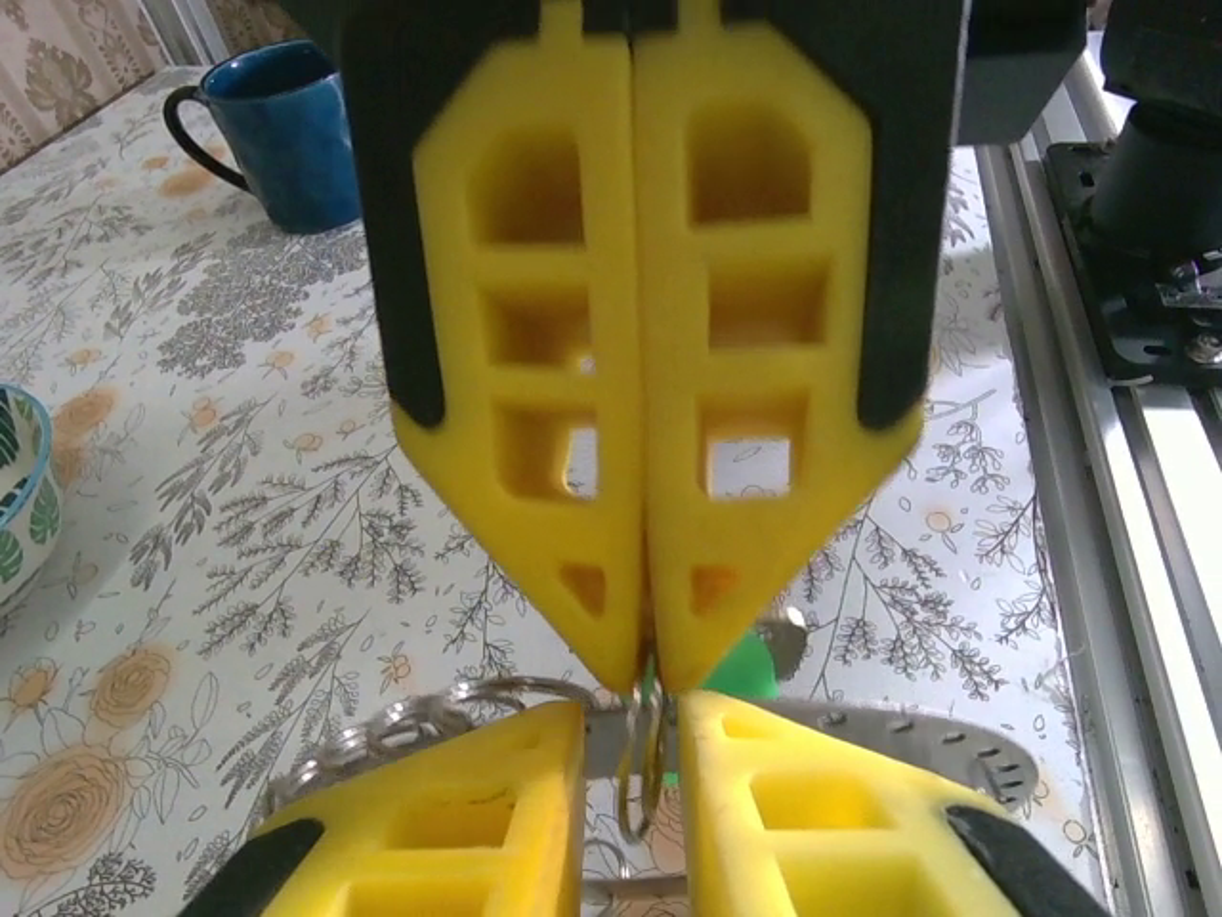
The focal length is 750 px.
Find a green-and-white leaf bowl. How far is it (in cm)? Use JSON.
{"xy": [31, 497], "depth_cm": 26.0}
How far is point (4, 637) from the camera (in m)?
0.282
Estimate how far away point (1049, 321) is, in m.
0.350
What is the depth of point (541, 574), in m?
0.076
